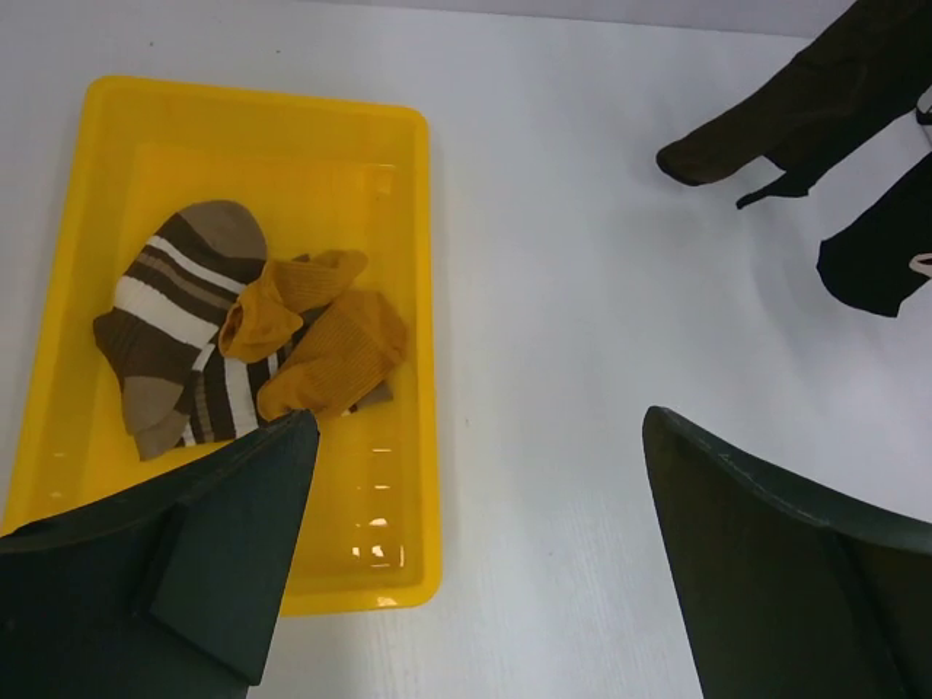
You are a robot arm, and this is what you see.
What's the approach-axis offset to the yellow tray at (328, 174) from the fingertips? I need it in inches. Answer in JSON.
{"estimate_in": 13.9}

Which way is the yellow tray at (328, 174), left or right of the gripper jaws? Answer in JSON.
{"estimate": "left"}

